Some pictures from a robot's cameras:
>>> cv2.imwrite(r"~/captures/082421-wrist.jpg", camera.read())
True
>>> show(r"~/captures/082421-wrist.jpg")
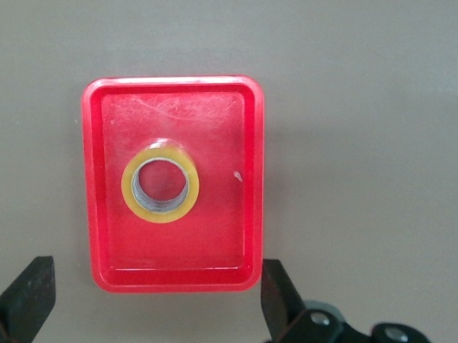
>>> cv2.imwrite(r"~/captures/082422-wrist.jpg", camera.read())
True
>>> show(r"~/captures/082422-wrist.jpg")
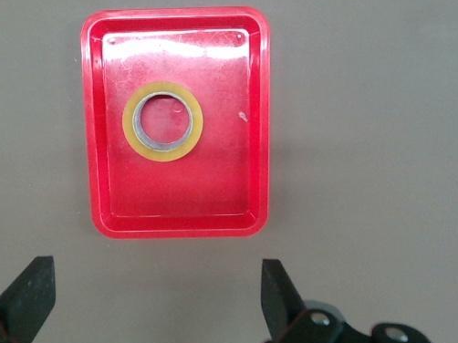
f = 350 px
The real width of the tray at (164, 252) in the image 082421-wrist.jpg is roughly 26.3 cm.
